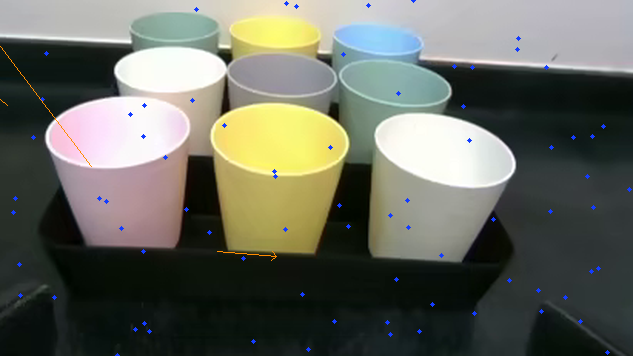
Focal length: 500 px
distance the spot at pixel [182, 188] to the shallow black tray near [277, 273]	7 cm
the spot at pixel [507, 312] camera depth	31 cm
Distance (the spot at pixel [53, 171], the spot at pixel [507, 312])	34 cm
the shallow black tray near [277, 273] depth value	28 cm
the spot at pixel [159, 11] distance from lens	47 cm
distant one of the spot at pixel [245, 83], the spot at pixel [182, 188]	the spot at pixel [245, 83]
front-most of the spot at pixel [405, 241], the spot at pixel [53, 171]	the spot at pixel [405, 241]
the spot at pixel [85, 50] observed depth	48 cm
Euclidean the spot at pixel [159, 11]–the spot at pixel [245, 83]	17 cm
